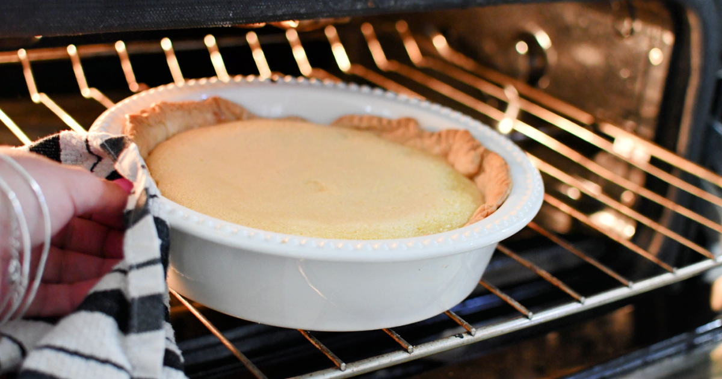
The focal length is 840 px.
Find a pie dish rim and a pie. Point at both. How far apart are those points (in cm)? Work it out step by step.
Pie dish rim: at (350, 249), depth ≈ 40.5 cm
Pie: at (318, 172), depth ≈ 51.8 cm
Gap in the image plane ≈ 4.5 cm
Depth gap = 51.8 - 40.5 = 11.3 cm
Straight-line distance = sqrt(gap in the image plane^2 + depth gap^2) = sqrt(4.5^2 + 11.3^2) = 12.2 cm
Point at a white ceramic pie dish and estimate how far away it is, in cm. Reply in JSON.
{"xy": [333, 264], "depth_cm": 41.1}
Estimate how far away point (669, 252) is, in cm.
61.9
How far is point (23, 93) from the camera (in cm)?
66.0
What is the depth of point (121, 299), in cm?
38.2
